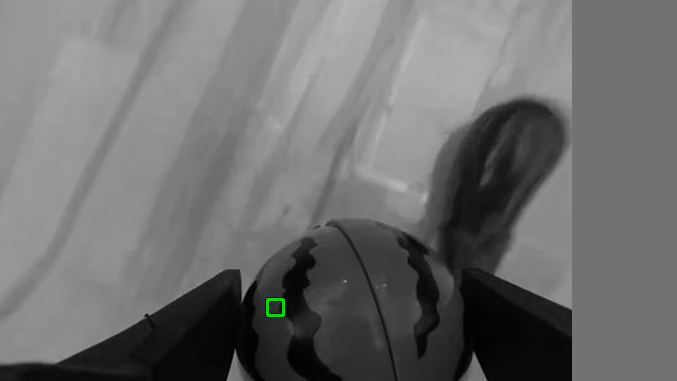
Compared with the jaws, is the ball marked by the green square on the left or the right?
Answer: left
